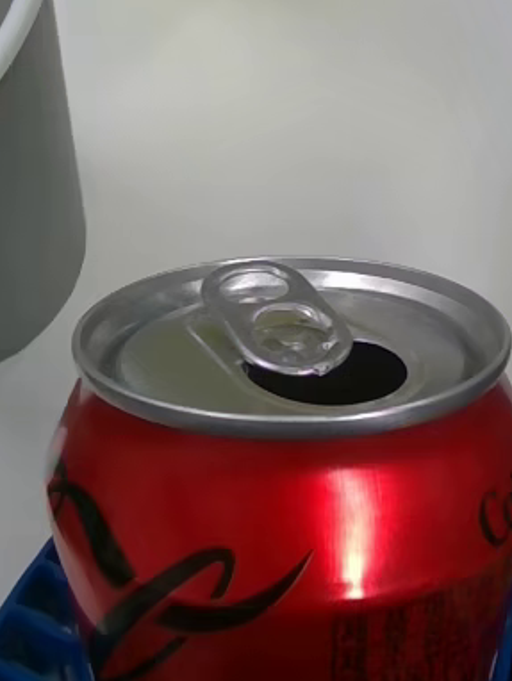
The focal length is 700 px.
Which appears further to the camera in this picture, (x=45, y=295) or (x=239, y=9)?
(x=239, y=9)

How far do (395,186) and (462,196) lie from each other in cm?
4.4

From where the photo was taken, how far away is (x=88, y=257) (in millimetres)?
398

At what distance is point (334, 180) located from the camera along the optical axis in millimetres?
423

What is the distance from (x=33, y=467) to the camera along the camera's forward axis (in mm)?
369

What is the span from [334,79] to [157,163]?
128 mm

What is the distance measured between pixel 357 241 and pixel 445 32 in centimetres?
17.0

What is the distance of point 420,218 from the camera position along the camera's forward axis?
422 millimetres

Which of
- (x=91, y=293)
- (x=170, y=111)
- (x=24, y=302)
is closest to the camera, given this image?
(x=24, y=302)

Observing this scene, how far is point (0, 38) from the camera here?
169 millimetres

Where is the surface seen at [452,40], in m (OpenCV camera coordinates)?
(0.133, -0.204, 0.457)

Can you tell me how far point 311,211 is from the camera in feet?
1.366

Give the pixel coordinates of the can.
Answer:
[289,523]

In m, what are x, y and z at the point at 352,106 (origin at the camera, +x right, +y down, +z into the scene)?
(0.062, -0.150, 0.437)

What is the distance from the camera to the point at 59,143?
0.268 meters

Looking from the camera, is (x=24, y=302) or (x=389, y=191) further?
(x=389, y=191)

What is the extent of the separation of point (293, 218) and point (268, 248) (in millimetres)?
25

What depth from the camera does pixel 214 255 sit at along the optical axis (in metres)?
0.404
